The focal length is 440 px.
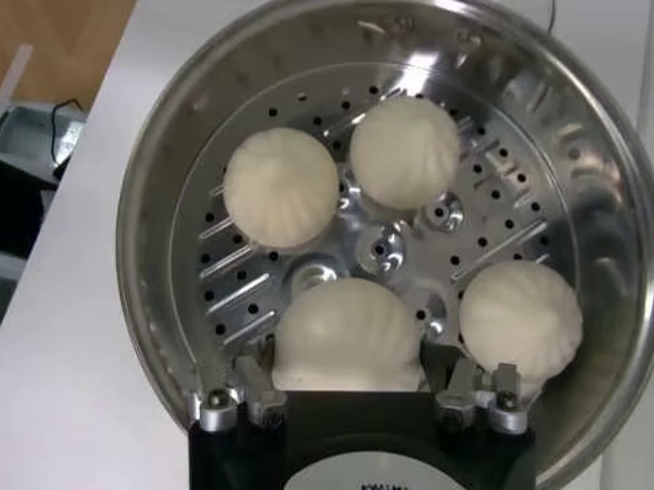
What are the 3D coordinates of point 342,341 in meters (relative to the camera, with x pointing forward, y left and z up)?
(0.223, -0.008, -0.049)

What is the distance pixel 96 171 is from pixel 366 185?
318mm

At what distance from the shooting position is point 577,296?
28.0 centimetres

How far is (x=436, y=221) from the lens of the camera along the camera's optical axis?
30.7 cm

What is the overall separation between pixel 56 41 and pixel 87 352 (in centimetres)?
130.8

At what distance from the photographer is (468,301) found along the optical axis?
0.897 feet

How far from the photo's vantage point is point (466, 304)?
0.274 metres

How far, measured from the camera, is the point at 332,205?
29.1 cm

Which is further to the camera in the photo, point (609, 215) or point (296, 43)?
point (296, 43)

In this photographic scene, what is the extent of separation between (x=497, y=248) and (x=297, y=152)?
153mm

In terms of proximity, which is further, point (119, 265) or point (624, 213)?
point (624, 213)

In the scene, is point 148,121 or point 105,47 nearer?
point 148,121

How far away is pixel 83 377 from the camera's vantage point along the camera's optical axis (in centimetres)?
41.1

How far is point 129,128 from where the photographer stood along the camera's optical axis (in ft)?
1.541

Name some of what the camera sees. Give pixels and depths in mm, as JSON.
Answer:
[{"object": "steamer", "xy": [622, 200], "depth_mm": 241}]

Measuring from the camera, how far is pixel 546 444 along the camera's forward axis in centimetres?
22.4

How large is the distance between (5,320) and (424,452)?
44.5 centimetres

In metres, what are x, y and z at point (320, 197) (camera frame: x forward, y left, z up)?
(0.279, 0.004, 0.030)
